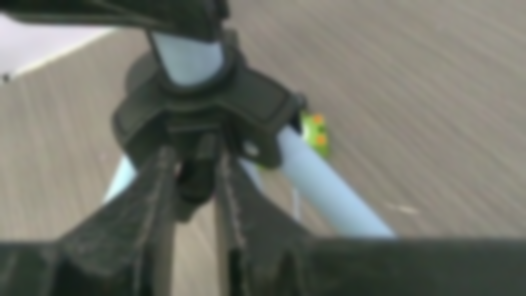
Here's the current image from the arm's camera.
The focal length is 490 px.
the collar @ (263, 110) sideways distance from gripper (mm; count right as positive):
20
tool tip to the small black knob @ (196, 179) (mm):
8
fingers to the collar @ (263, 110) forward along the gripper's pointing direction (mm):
9
